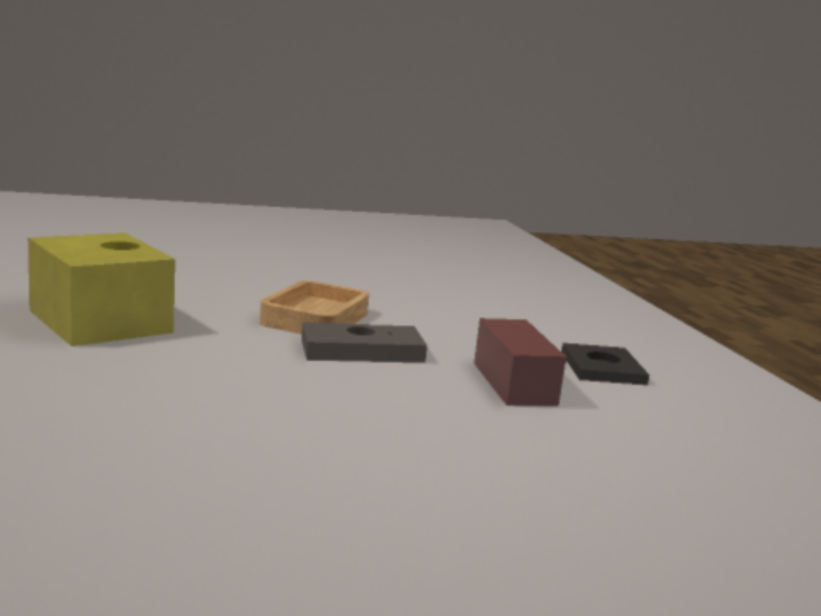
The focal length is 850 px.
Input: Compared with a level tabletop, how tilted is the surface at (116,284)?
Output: 90°
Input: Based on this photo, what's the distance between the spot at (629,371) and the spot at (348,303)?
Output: 25 cm
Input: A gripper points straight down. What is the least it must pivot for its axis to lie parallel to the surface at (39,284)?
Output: 0°
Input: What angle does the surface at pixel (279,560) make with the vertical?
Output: 90°
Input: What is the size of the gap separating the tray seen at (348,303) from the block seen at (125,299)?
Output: 8 cm
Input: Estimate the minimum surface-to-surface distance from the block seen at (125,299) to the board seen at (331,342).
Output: 10 cm
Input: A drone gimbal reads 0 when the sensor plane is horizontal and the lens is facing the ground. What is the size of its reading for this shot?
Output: 74°
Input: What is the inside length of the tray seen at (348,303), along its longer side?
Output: 8 cm
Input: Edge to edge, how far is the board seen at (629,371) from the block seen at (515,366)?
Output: 4 cm
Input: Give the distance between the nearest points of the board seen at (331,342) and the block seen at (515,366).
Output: 4 cm
